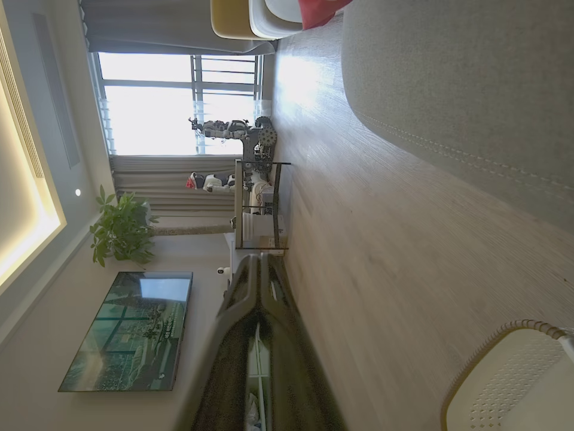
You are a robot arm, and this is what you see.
> is there a television here
Yes
